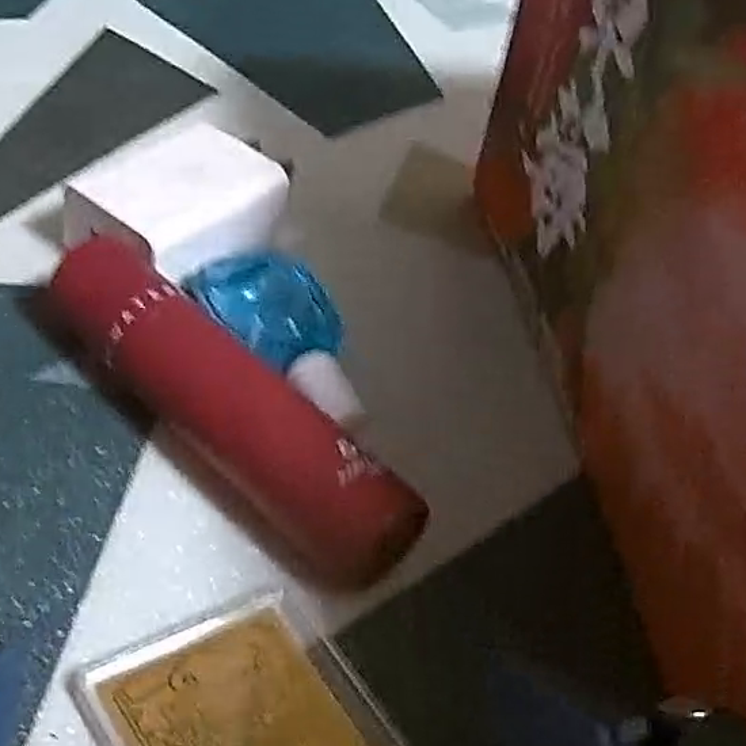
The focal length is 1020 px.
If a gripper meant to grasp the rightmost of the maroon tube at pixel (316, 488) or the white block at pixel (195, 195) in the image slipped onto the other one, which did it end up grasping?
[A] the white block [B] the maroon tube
[A] the white block
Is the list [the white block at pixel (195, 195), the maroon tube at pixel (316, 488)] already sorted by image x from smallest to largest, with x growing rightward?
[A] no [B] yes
[B] yes
